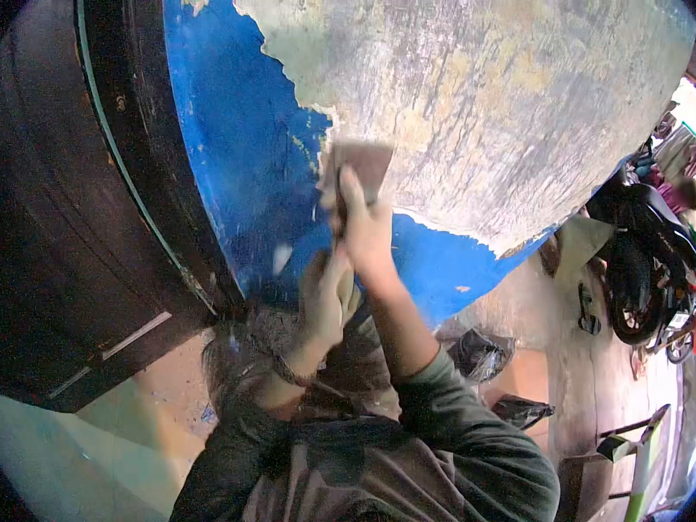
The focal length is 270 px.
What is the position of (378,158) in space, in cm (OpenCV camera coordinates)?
(3.4, -11.6, 28.7)

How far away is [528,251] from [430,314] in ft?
1.105

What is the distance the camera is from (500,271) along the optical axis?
1.561ft

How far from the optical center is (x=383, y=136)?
0.284 m

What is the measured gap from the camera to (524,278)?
1.018 m

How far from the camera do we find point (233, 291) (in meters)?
0.566

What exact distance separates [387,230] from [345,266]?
0.061m

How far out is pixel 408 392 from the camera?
1.088 ft

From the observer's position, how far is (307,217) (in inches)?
15.76

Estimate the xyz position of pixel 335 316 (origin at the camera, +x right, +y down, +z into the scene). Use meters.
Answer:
(-0.014, 0.062, 0.299)

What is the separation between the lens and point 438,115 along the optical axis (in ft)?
0.809

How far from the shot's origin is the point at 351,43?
0.193m

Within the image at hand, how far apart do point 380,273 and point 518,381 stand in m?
0.936

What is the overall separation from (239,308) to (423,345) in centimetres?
40.9

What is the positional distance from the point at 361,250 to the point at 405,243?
0.186m

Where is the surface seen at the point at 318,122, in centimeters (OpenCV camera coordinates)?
(-3.4, -15.9, 27.9)

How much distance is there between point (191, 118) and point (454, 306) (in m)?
0.661

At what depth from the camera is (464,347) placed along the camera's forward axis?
0.757m
